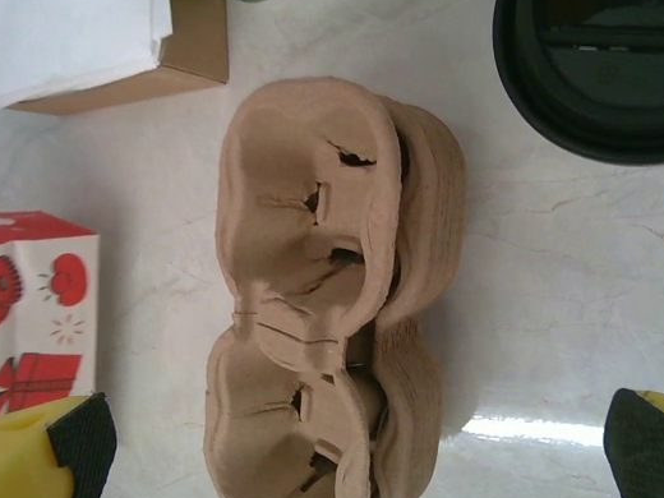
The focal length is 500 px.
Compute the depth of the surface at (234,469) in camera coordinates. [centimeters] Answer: 26.3cm, roughly.
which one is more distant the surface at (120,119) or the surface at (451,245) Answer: The surface at (120,119), I'd say.
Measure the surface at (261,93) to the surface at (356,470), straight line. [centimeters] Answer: Straight line: 16.3cm.
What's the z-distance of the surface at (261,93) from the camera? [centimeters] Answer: Around 22.3cm.
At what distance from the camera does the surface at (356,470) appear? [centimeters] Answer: I'd estimate 19.5cm.
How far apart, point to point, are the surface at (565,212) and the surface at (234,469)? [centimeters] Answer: 21.6cm
